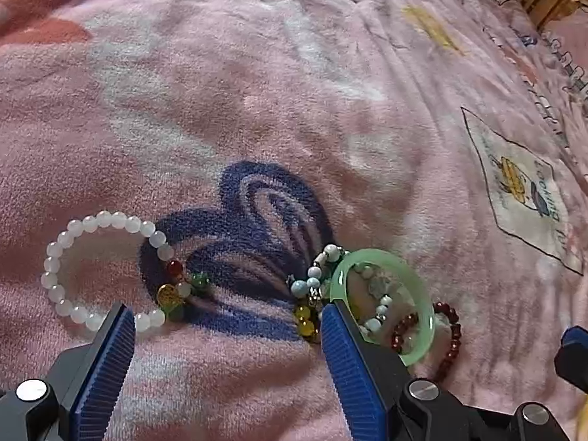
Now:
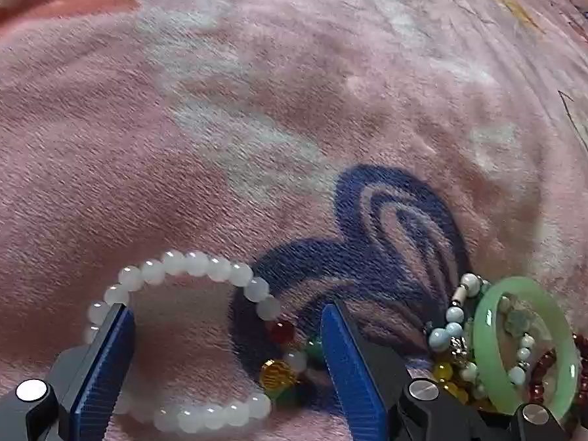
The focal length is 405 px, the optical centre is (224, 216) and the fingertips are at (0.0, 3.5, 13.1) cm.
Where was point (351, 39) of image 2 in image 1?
[256, 65]
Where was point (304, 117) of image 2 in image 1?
[204, 126]
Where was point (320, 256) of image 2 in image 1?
[204, 221]
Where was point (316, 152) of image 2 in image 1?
[210, 151]
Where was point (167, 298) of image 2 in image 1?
[98, 241]
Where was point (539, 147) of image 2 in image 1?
[418, 153]
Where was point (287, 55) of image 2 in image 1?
[199, 79]
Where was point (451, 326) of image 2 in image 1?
[311, 280]
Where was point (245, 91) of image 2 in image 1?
[162, 106]
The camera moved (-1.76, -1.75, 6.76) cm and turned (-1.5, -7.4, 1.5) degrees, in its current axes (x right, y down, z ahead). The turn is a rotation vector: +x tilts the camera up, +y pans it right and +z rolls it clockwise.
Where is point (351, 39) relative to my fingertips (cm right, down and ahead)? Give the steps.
Match in image 1: (256, 65)
Lens distortion: too large to triangulate
Estimated depth ≈ 22.0 cm
Right of the camera ≈ 7.7 cm
Down from the camera ≈ -10.8 cm
Offset = (right, down, depth) − fingertips = (7.7, -10.8, 22.0) − (0.0, 3.5, 13.1) = (7.7, -14.3, 8.9) cm
Between the fingers? no
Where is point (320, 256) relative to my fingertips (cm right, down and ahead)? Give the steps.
Match in image 1: (204, 221)
Lens distortion: small
Corrected for the turn = (204, 221) rotated by (1.5, 7.4, -1.5) degrees = (256, 210)
Parallax in x = 256 − 320 = -64 px
Pixels from centre = 256 − 224 = 32 px
Depth = (focal length × move right − pixels from centre × move ahead) ÷ parallax = (405 × (-1.76) − 32 × 6.76) ÷ (-64) = (-712.8 − 216.32) ÷ (-64) = -929.12 ÷ (-64) = 14.5 cm
Right of the camera = (x − centre x) × depth ÷ focal length = (320 − 224) × 14.5 ÷ 405 = 3.4 cm
Down from the camera = (y − centre y) × depth ÷ focal length = (256 − 216) × 14.5 ÷ 405 = 1.4 cm
Offset = (right, down, depth) − fingertips = (3.4, 1.4, 14.5) − (0.0, 3.5, 13.1) = (3.4, -2.1, 1.4) cm
Between the fingers? no
